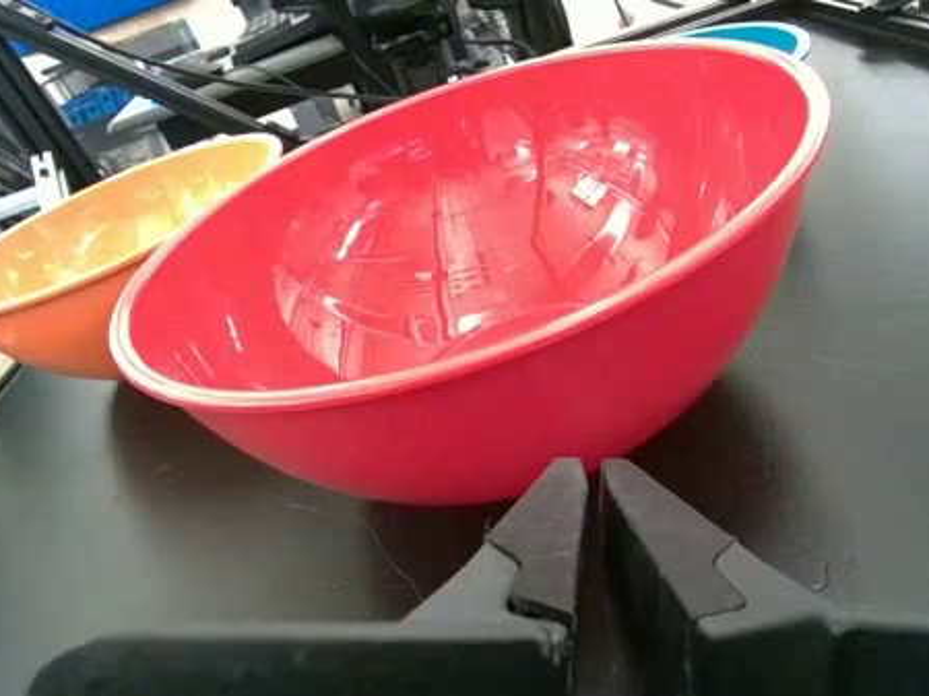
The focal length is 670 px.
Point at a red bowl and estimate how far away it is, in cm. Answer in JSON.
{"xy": [475, 271], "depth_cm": 35.0}
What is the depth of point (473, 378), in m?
0.150
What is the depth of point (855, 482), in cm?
22.6
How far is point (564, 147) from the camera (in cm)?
34.0
